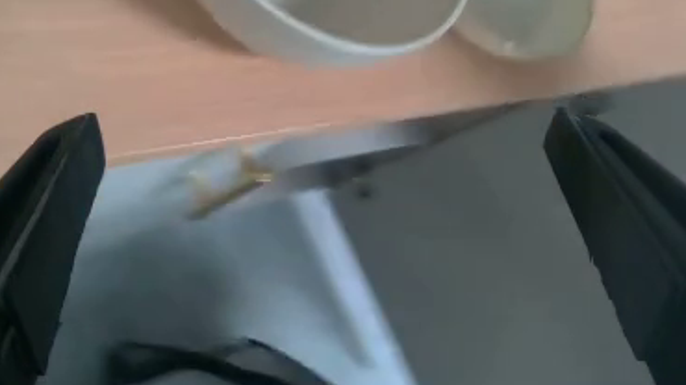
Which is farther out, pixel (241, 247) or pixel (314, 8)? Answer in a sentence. Of pixel (241, 247) and pixel (314, 8), the camera is farther from pixel (241, 247).
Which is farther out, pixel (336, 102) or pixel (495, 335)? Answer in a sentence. Of pixel (336, 102) and pixel (495, 335), the camera is farther from pixel (495, 335).
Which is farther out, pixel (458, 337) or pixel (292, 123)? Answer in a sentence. Of pixel (458, 337) and pixel (292, 123), the camera is farther from pixel (458, 337).
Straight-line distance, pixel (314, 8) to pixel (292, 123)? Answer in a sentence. The distance separating pixel (314, 8) and pixel (292, 123) is roughly 2.5 in.
